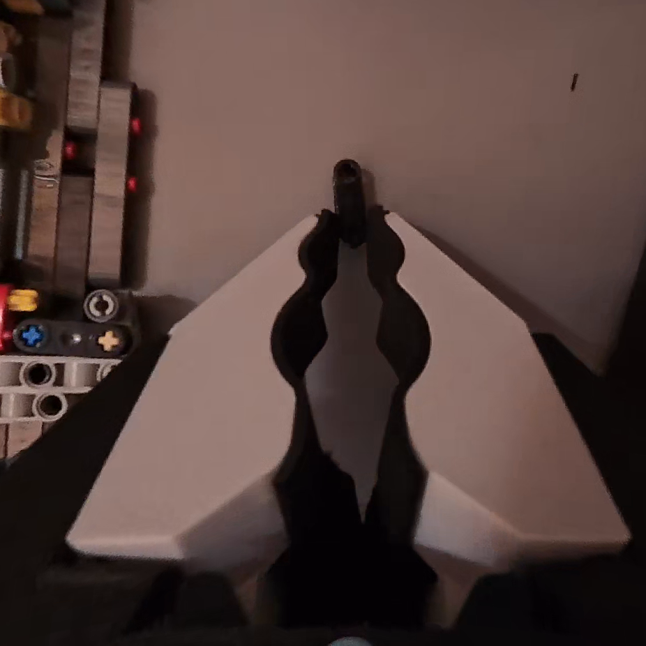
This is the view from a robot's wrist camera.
- Report the depth value at the surface at 265,514.
A) 108 mm
B) 71 mm
C) 166 mm
- B)
- Work out how far the surface at 265,514 is from the surface at 69,517. Answer in mm.
- 23 mm
- I'd like the distance from the camera to the surface at 308,35.
A) 155 mm
B) 101 mm
C) 238 mm
- A)
- Estimate the camera's range to the surface at 69,517.
A) 295 mm
B) 71 mm
C) 602 mm
D) 144 mm
- B)
- So which is further, the surface at 444,587 or the surface at 271,513?
A) the surface at 444,587
B) the surface at 271,513
- A)
- Can you tell if the surface at 411,83 is more than 270 mm away from the camera?
A) No
B) Yes
- A)
- Between the surface at 271,513 and the surface at 444,587, how far is it?
A) 365 mm
B) 103 mm
C) 686 mm
D) 194 mm
- B)
